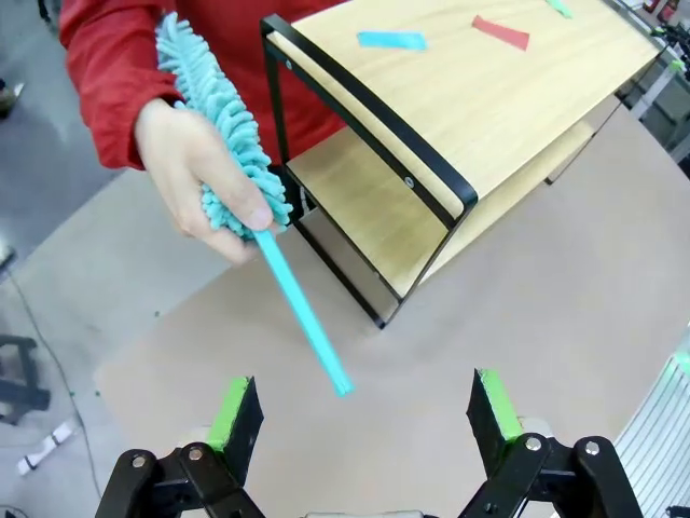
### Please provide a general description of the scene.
A person in a red garment holds a turquoise duster beside a wooden shelf unit with a black frame, which stands on a light-coloured surface. Two black gripper jaws with green parts are visible at the bottom of the image. A grey floor with a cable and other items can be seen in the background.

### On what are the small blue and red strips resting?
On the top wooden board of the black-framed unit.

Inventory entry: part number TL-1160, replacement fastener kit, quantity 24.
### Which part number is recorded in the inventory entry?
TL-1160.

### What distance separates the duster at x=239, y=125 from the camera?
0.286 m, roughly.

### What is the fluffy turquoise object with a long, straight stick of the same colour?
A duster.

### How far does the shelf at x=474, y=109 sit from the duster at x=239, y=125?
Around 0.177 m, point to point.

